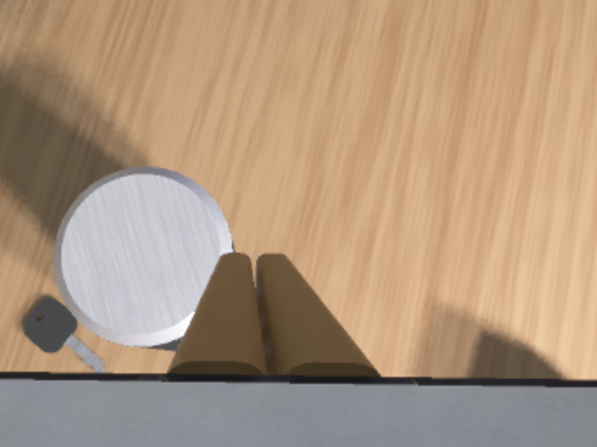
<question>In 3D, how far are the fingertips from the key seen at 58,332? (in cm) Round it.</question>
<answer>24 cm</answer>
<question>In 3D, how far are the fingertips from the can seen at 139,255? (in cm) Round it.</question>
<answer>11 cm</answer>
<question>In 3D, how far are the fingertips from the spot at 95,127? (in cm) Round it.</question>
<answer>26 cm</answer>
